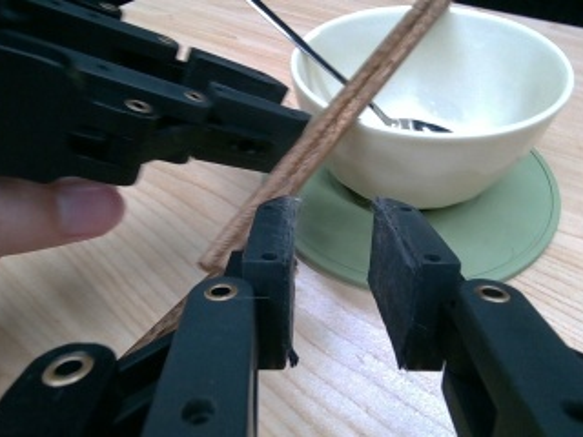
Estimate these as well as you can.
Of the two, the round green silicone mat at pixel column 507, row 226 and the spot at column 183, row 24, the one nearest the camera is the round green silicone mat at pixel column 507, row 226.
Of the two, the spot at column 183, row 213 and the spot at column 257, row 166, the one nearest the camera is the spot at column 257, row 166.
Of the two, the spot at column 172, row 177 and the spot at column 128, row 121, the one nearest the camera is the spot at column 128, row 121.
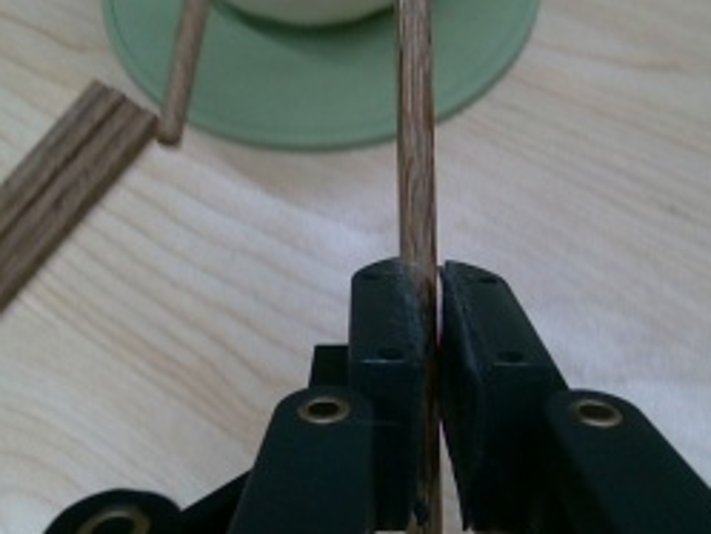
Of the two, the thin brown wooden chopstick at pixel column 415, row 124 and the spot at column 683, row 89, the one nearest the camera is the thin brown wooden chopstick at pixel column 415, row 124.
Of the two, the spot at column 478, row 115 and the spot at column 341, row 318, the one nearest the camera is the spot at column 341, row 318.
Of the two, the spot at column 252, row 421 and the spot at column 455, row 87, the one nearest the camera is the spot at column 252, row 421.
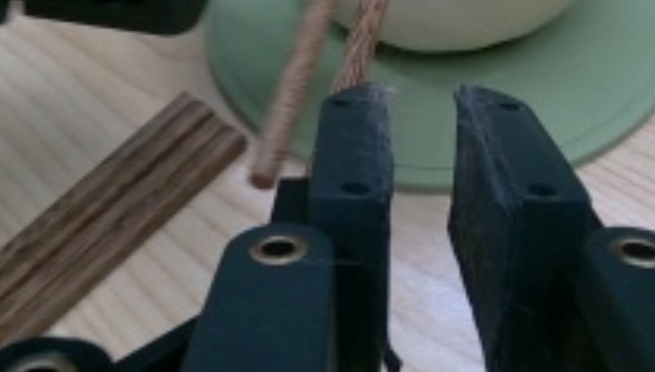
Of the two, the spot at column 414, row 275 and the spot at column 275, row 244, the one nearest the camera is the spot at column 275, row 244.
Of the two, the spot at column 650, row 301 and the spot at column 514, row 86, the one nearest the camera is the spot at column 650, row 301.
